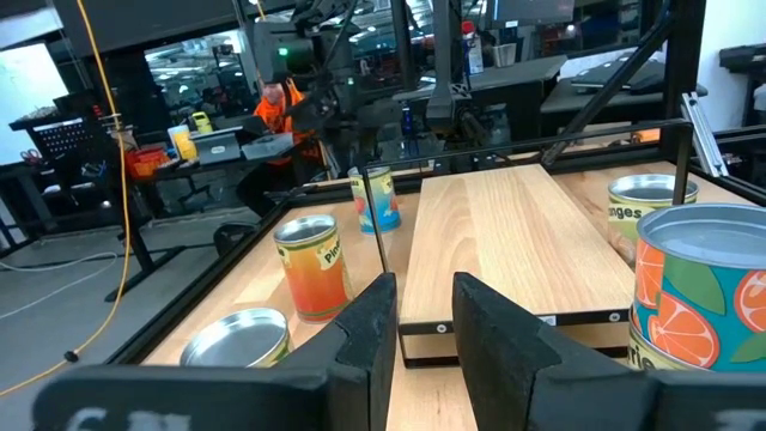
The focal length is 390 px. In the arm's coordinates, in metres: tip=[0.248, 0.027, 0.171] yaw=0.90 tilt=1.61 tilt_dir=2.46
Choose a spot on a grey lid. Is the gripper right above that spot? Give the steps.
Grey lid: at (711, 234)
Spot straight below the gripper: below the image
Offset right in the image ≈ 0.138 m
Offset up in the image ≈ 0.070 m
Image right, in the arm's axes = (cos(yaw), sin(yaw)) = (cos(0.90), sin(0.90)) = (0.622, 0.783)
Image up, in the arm's axes = (-sin(yaw), cos(yaw)) = (-0.783, 0.622)
Move = offset right · image right + offset up · image up = 0.138 · (0.622, 0.783) + 0.070 · (-0.783, 0.622) = (0.031, 0.152) m
Goal = tip + move = (0.248, 0.027) + (0.031, 0.152) = (0.279, 0.179) m
Distance to move = √(0.031² + 0.152²) = 0.155 m
Lined up (within 0.02 m)? 0.155 ≥ 0.02, so no
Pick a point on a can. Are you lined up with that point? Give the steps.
Can: at (306, 238)
Spot straight below the gripper: below the image
Offset right in the image ≈ -0.101 m
Offset up in the image ≈ 0.262 m
Image right, in the arm's axes = (cos(yaw), sin(yaw)) = (cos(0.90), sin(0.90)) = (0.622, 0.783)
Image up, in the arm's axes = (-sin(yaw), cos(yaw)) = (-0.783, 0.622)
Move = offset right · image right + offset up · image up = -0.101 · (0.622, 0.783) + 0.262 · (-0.783, 0.622) = (-0.268, 0.084) m
Goal = tip + move = (0.248, 0.027) + (-0.268, 0.084) = (-0.020, 0.111) m
Distance to move = √((-0.268)² + 0.084²) = 0.281 m
Lined up (within 0.02 m)? 0.281 ≥ 0.02, so no
